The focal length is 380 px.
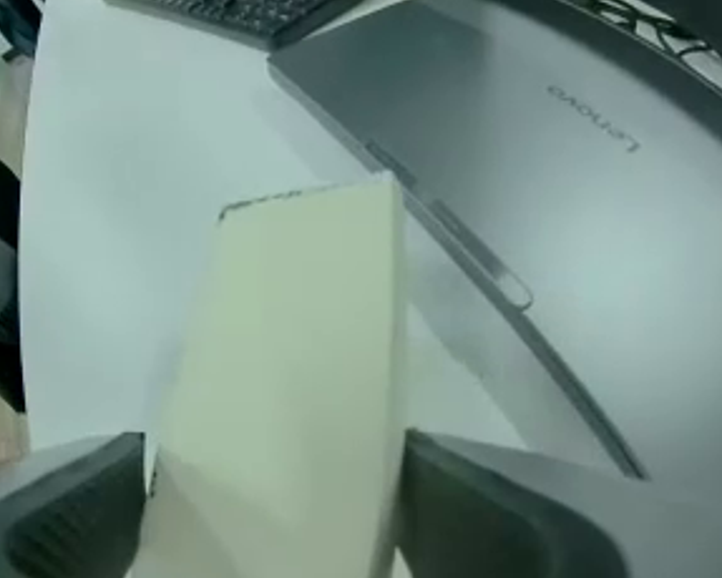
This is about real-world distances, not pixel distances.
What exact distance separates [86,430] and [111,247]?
108mm

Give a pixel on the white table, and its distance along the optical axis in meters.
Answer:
[124,194], 0.211 meters

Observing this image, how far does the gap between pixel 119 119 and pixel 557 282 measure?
324mm

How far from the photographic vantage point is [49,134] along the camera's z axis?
0.252m

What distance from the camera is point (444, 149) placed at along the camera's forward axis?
187 mm

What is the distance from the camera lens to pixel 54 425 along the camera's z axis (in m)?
0.144

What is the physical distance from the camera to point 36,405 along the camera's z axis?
0.147 metres

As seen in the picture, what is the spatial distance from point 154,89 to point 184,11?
14.1 cm

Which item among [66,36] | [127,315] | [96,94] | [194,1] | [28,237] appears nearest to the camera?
[127,315]

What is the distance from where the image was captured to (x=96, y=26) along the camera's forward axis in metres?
0.367

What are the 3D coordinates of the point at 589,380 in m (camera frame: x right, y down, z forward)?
(0.086, 0.035, 0.138)

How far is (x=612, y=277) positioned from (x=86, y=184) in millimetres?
316

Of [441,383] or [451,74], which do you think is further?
[451,74]

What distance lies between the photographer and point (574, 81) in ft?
0.690

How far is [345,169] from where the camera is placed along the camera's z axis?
211mm

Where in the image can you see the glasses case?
[275,473]

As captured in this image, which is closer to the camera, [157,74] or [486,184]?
[486,184]

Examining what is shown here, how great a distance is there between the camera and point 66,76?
30.3cm

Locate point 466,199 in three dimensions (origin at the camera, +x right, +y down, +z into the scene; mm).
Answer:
(49, -40, 172)
